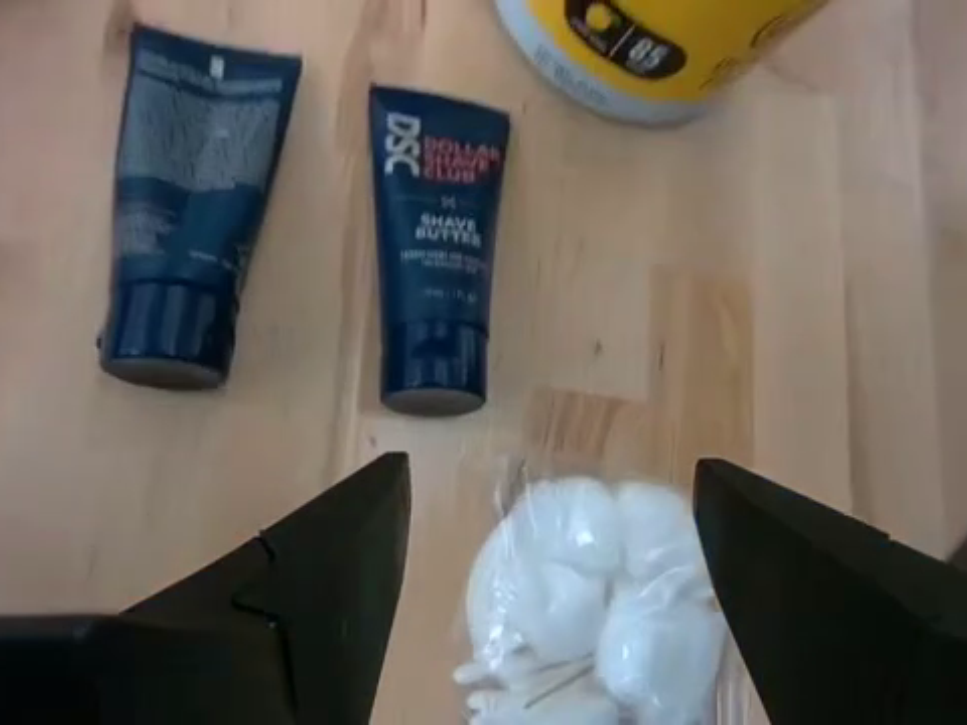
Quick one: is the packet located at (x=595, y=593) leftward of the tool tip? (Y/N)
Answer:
N
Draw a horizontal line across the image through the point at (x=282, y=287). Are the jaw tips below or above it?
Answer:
below
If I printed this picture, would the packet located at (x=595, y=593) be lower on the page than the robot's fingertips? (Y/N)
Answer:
Y
